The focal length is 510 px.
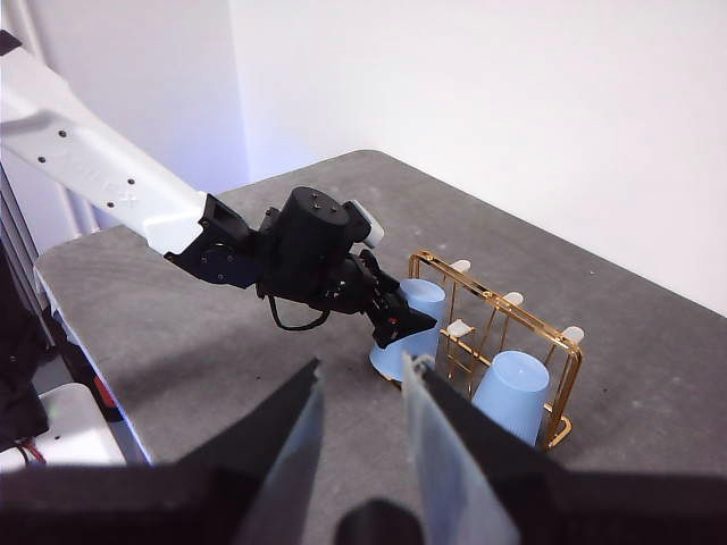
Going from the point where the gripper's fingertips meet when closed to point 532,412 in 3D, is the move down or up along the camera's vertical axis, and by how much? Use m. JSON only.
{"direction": "down", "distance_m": 0.107}

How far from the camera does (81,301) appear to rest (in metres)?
0.761

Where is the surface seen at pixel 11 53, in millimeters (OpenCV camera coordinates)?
(-259, -156, 367)

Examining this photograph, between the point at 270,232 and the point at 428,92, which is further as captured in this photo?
the point at 428,92

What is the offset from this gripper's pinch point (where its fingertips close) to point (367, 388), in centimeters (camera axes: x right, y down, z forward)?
(-0.8, 12.3, 53.8)

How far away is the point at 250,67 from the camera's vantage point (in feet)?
4.774

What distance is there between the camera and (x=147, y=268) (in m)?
0.830

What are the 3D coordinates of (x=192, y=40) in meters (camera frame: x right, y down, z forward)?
(-0.462, -0.593, 1.322)

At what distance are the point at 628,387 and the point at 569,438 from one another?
13.1 cm

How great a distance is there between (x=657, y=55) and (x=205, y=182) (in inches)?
49.18

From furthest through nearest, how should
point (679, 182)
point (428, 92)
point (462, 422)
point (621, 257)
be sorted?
point (428, 92) > point (621, 257) > point (679, 182) > point (462, 422)

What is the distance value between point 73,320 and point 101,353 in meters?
0.088

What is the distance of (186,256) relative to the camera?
0.448 metres

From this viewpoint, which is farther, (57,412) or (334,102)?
(334,102)

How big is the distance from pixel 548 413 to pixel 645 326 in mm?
255

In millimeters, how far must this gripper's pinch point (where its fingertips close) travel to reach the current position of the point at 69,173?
369

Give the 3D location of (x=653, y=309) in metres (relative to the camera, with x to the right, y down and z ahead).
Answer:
(0.440, 0.061, 0.807)

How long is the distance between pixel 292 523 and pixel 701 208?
85.5cm

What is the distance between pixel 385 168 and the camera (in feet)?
3.821

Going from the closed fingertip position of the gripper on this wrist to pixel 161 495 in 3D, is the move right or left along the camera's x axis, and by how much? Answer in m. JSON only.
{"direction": "left", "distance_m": 0.023}

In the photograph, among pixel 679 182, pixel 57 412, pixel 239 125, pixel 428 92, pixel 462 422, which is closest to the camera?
pixel 462 422

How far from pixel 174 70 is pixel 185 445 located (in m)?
1.081

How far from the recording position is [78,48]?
3.796 feet

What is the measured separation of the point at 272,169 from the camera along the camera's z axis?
1.603 m

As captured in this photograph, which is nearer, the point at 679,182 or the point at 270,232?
the point at 270,232

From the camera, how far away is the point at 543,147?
36.11 inches

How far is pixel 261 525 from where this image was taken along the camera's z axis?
0.076m
